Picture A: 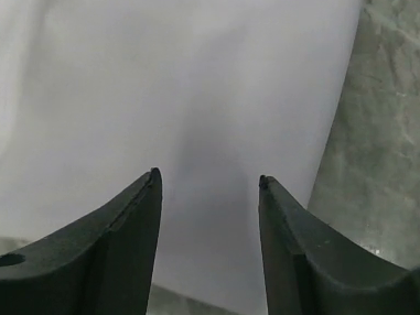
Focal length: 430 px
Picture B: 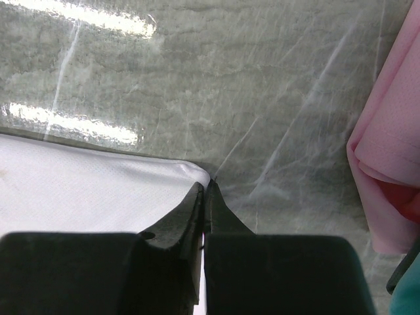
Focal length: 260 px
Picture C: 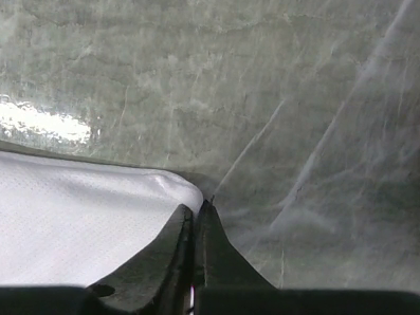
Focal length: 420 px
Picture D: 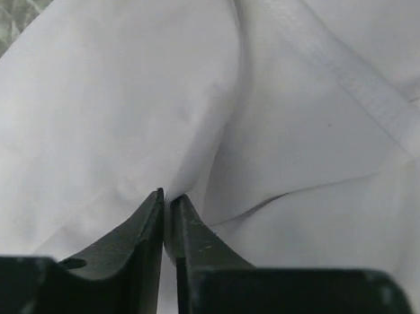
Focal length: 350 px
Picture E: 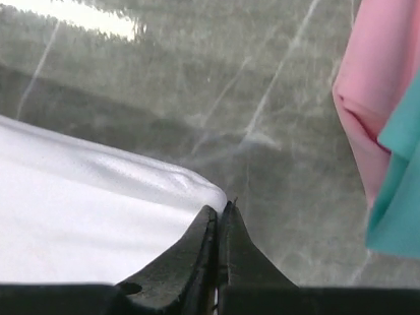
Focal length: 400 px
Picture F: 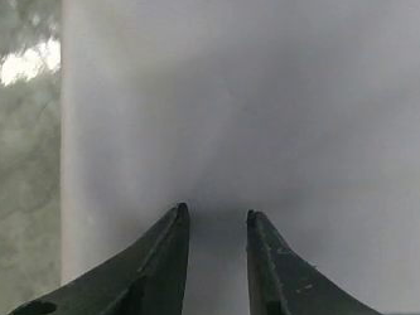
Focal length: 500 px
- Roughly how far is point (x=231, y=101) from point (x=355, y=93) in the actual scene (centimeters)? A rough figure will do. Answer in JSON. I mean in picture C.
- {"value_cm": 4}
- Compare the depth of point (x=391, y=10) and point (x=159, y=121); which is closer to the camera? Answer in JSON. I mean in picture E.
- {"value": "point (x=391, y=10)"}
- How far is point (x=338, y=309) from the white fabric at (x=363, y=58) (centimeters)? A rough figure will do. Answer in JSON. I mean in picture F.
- {"value_cm": 9}
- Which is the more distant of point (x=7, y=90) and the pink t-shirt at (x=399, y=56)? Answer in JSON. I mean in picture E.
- {"value": "point (x=7, y=90)"}
